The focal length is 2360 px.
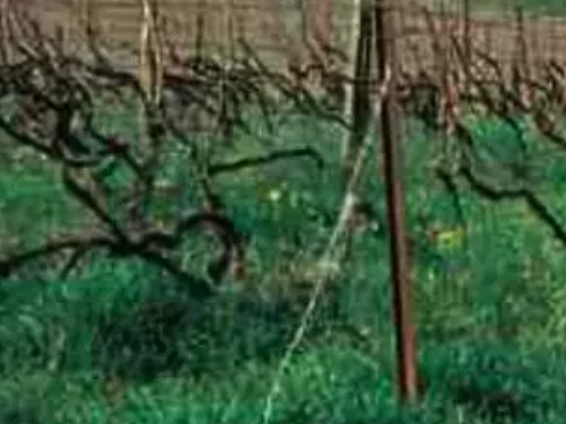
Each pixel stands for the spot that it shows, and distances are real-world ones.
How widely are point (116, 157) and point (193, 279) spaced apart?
2207 mm

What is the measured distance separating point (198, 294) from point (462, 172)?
6.04 feet

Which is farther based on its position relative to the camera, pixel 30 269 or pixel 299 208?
pixel 299 208

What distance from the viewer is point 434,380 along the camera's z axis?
6.49m

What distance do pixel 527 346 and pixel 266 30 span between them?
1895 cm

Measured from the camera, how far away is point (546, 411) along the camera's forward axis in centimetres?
635

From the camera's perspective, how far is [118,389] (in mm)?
6733

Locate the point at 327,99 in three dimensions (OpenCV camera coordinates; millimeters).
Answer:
(262, -656, 13810)

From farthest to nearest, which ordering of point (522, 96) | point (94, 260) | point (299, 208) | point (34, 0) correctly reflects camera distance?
1. point (34, 0)
2. point (522, 96)
3. point (299, 208)
4. point (94, 260)

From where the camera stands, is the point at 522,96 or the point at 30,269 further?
the point at 522,96

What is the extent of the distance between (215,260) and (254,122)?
5.94m

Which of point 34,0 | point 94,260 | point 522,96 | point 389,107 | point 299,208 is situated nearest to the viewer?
point 389,107

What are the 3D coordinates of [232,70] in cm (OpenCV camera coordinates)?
(-29, -83, 1374)

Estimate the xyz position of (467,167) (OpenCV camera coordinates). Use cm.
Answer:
(77, -19, 988)

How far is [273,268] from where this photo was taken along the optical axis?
26.8ft

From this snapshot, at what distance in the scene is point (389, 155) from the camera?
6.41 meters

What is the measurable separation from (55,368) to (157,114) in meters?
3.75

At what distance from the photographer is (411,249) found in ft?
28.1

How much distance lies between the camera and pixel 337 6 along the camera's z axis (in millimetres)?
27758

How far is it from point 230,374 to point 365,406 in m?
0.73

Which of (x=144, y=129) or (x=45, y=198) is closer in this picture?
(x=45, y=198)

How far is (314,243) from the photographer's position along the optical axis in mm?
8752

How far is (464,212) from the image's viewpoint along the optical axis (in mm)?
9548
